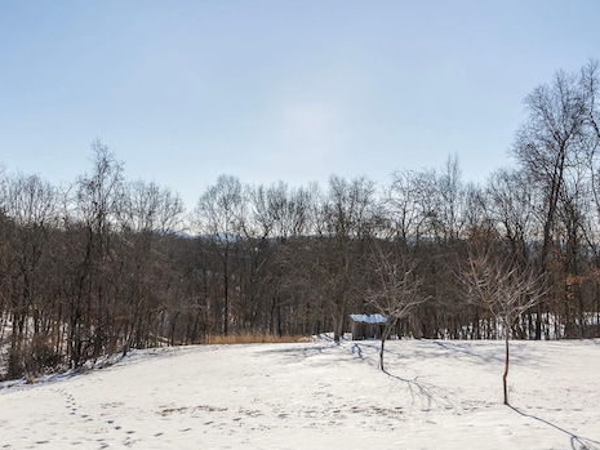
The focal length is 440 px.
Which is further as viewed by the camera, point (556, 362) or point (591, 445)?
point (556, 362)

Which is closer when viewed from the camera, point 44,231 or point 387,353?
point 387,353

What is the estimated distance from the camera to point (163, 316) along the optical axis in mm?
41686

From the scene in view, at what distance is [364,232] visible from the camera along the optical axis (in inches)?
1173

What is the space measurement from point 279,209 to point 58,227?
66.1 feet

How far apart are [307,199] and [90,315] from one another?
25256mm

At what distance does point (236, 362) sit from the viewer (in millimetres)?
15897

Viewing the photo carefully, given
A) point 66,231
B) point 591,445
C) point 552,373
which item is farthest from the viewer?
point 66,231

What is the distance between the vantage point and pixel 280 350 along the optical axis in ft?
59.3

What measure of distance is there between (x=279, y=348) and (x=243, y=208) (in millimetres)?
24380

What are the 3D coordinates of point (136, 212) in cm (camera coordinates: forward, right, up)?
(2631, -1001, 78)

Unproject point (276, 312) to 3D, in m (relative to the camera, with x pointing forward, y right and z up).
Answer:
(43.24, -2.36, -8.63)

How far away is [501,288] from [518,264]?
1743cm

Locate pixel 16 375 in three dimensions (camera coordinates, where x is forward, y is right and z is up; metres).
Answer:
(19.52, -13.12, -6.98)

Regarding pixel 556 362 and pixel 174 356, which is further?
pixel 174 356

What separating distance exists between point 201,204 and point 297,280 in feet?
62.3

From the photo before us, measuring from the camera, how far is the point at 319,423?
879 centimetres

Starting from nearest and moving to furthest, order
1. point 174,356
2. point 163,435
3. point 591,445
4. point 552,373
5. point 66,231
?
point 591,445 < point 163,435 < point 552,373 < point 174,356 < point 66,231

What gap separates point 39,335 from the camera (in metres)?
19.6

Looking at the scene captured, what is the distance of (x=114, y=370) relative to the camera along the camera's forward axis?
17004 millimetres

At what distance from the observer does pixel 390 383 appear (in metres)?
12.0

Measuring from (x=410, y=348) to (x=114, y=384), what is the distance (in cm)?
1085

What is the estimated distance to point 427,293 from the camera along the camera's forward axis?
29.4m
